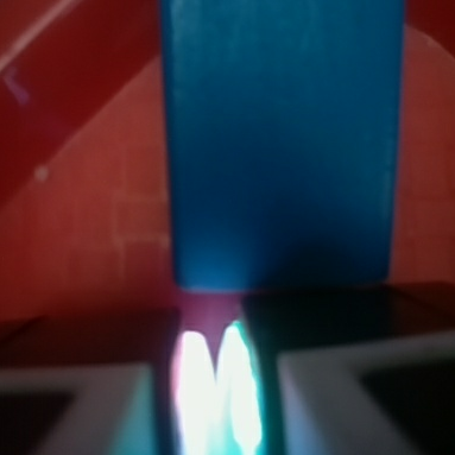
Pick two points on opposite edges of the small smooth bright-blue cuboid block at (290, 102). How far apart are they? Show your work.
True size ≈ 2.8 cm
Opposite edges: (166, 102), (398, 102)
Apparent size = 398 − 166 = 232 px
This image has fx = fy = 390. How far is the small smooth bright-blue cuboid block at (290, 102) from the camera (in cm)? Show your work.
Depth = focal length × true size ÷ apparent size = 390 × 2.8 ÷ 232 = 4.7 cm
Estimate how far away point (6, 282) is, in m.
0.065
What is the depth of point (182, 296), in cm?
6.5
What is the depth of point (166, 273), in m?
0.065
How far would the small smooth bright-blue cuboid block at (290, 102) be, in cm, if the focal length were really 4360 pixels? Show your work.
Depth = focal length × true size ÷ apparent size = 4360 × 2.8 ÷ 232 = 52.6 cm
